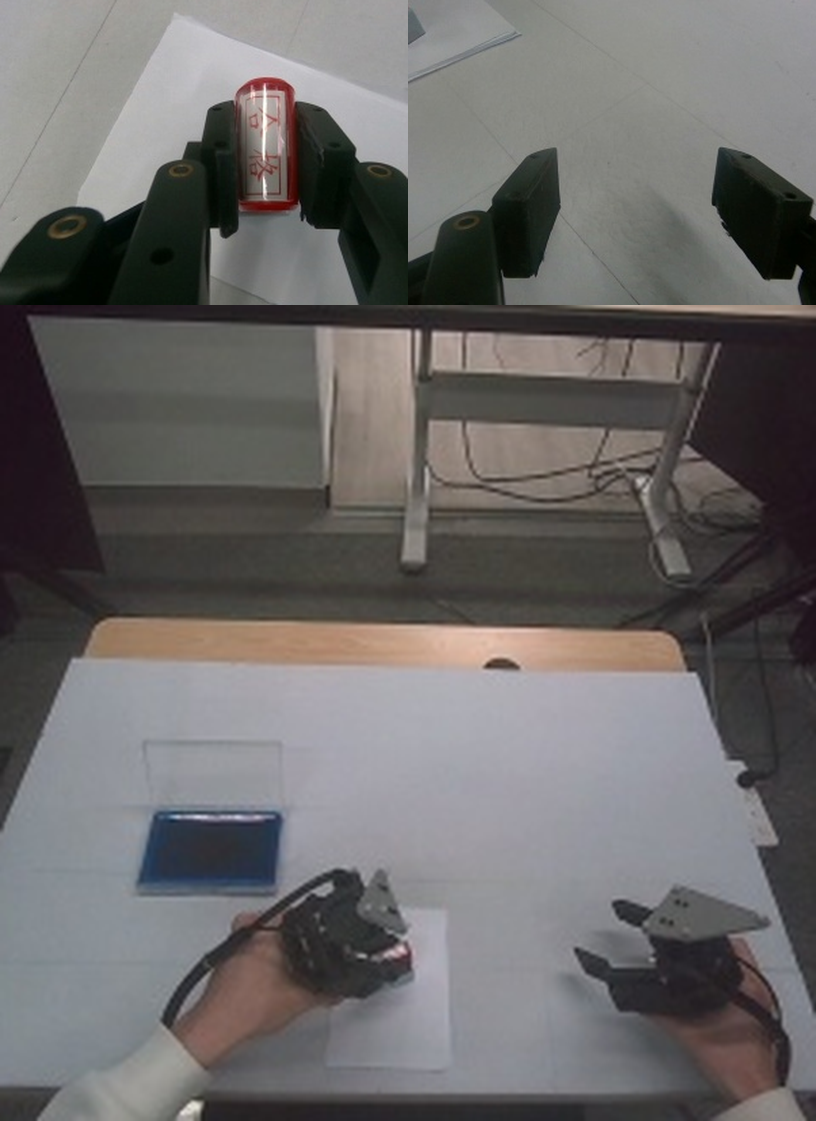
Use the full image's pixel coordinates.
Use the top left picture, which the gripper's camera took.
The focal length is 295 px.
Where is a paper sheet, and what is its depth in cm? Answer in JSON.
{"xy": [362, 129], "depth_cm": 13.9}
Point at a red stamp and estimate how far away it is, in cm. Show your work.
Location: (266, 149)
Endpoints: (264, 77), (269, 210)
Apparent size = sqrt((269 - 264)**2 + (210 - 77)**2) = 133 px
Actual size ~ 4.7 cm
Distance from the camera = focal length * actual size / apparent size = 295 * 4.7 / 133 = 10.4 cm
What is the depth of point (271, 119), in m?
0.103
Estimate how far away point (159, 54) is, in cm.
14.4
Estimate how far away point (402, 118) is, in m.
0.141
